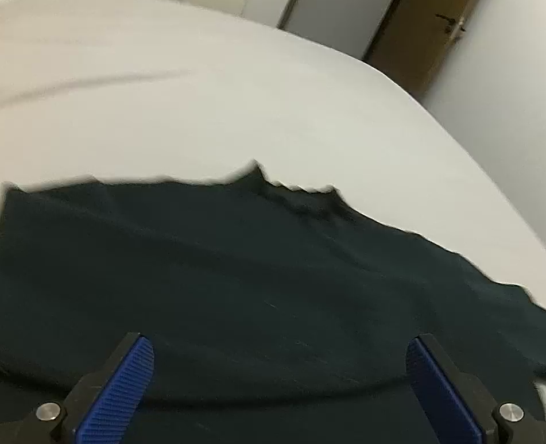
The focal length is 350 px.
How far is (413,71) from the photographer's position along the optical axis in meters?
2.29

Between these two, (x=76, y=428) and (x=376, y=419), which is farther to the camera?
(x=376, y=419)

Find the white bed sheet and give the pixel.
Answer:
(116, 100)

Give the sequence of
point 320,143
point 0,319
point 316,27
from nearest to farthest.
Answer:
point 0,319, point 320,143, point 316,27

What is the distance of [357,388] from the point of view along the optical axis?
8.51 inches

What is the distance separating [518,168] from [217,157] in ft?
5.59

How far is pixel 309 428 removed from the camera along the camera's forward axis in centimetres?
18.1

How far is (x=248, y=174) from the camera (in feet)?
1.17

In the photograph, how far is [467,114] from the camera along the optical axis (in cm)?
184.0

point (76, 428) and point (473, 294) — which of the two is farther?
point (473, 294)

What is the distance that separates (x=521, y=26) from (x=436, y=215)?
191.9 cm

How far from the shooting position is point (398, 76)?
242.9 centimetres

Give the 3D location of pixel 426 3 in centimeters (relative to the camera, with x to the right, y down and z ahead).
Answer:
(116.3, -171.9, 219.2)

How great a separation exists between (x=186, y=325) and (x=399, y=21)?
10.126ft

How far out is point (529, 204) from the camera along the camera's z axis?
1388mm

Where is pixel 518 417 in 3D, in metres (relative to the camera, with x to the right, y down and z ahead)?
(0.060, 0.046, 0.061)

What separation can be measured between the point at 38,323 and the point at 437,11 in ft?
9.29

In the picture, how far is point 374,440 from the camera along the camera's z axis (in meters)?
0.19
